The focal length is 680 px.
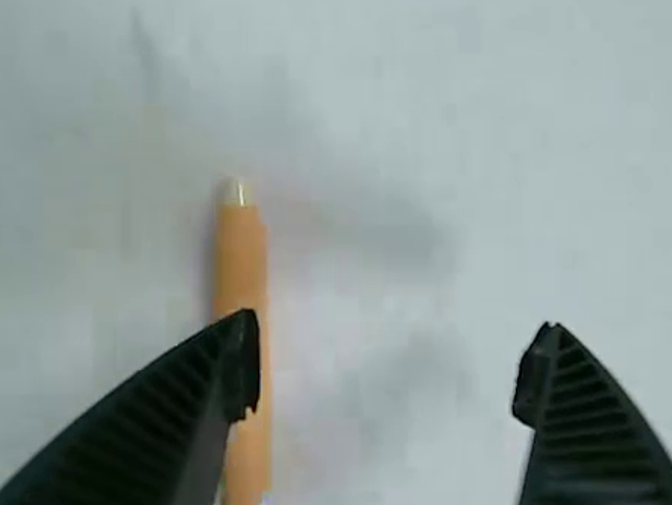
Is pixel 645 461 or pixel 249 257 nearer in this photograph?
pixel 645 461

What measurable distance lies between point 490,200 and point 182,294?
72mm

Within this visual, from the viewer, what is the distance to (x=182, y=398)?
105 mm

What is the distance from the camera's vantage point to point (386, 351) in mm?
158

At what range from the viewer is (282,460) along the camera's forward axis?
161 millimetres

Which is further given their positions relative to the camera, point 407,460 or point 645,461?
point 407,460

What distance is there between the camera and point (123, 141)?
14.3 centimetres

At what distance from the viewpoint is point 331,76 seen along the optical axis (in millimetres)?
145

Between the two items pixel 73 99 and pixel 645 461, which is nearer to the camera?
pixel 645 461

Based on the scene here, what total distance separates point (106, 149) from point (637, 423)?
0.111 m

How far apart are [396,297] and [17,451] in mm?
94

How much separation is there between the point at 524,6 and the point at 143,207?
0.091 meters

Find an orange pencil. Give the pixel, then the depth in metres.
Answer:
[243,263], 0.148 metres

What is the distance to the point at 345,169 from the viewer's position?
0.149 metres

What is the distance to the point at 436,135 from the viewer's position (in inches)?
5.88

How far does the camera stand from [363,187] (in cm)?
15.0

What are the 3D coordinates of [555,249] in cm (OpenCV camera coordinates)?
(5.0, -0.1, 15.7)

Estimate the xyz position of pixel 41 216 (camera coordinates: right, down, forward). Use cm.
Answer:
(-6.3, -0.8, 14.4)
